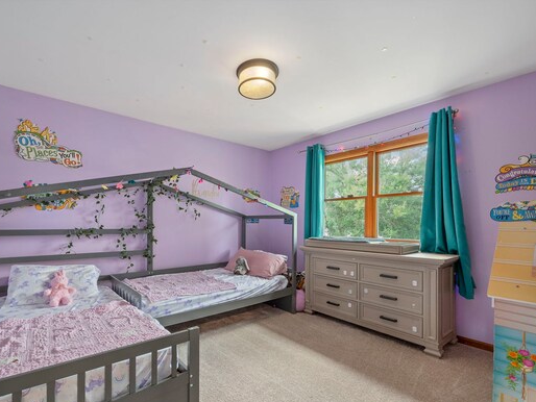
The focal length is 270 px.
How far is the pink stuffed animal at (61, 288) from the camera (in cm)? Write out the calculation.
Edge pixels: (53, 273), (71, 302)
Real size ≈ 27.6 cm
Size in the image = √((71 − 53)² + (302 − 273)²) = 34 px
Depth = focal length × real size ÷ size in the image = 270 × 27.6 ÷ 34 = 219.2 cm
